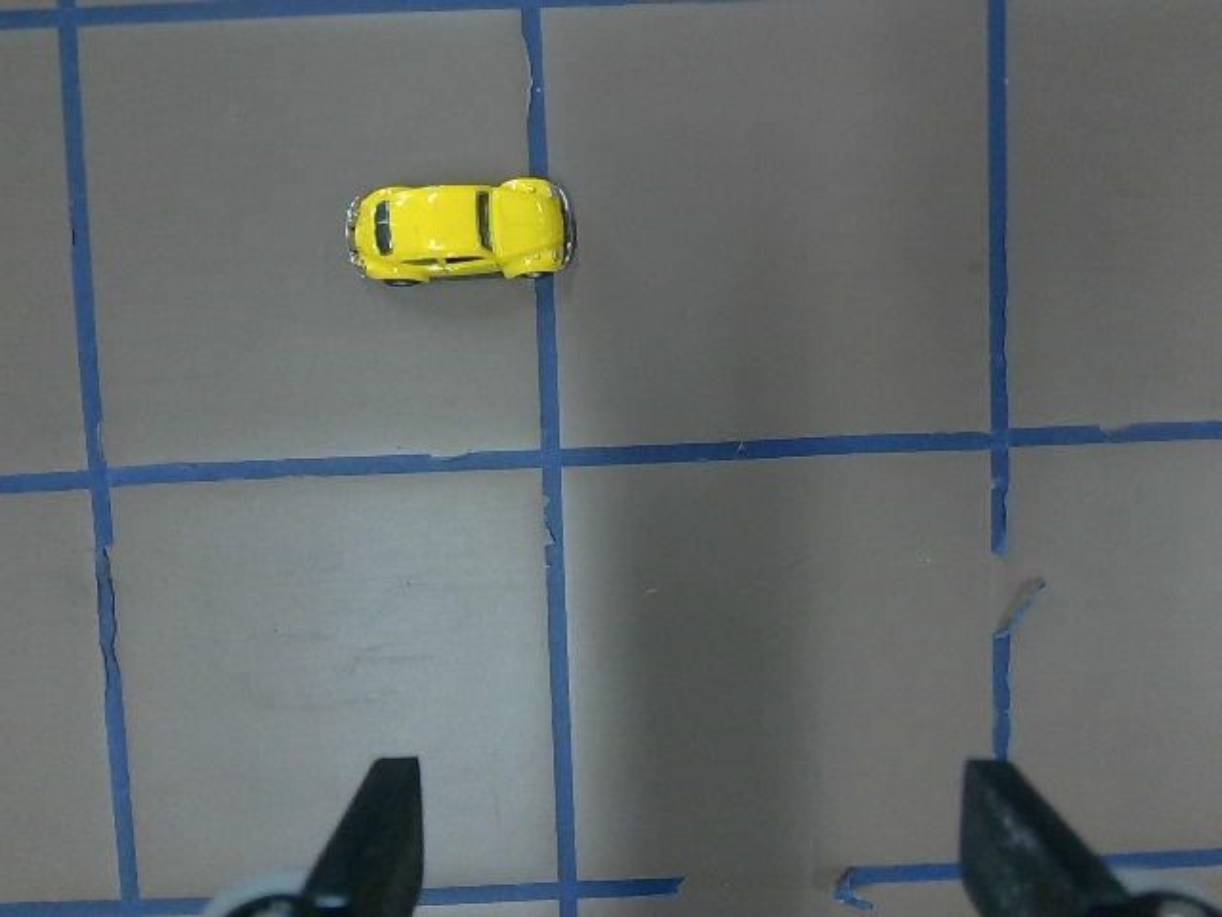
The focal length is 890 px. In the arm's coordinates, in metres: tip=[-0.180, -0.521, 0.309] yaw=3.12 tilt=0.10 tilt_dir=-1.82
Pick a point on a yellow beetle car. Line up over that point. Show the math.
Yellow beetle car: at (440, 230)
Where the gripper would land: (632, 556)
Gap right in the image ~ -0.091 m
Gap up in the image ~ 0.167 m
Image right, in the arm's axes = (cos(yaw), sin(yaw)) = (cos(3.12), sin(3.12)) = (-1.000, 0.022)
Image up, in the arm's axes = (-sin(yaw), cos(yaw)) = (-0.022, -1.000)
Move = gap right * image right + gap up * image up = -0.091 * (-1.000, 0.022) + 0.167 * (-0.022, -1.000) = (0.087, -0.169) m
Target = tip + move = (-0.180, -0.521) + (0.087, -0.169) = (-0.093, -0.690) m
Length of the move = sqrt(0.087**2 + (-0.169)**2) = 0.190 m
Lined up before the move (within 0.02 m)? 0.190 >= 0.02, so no
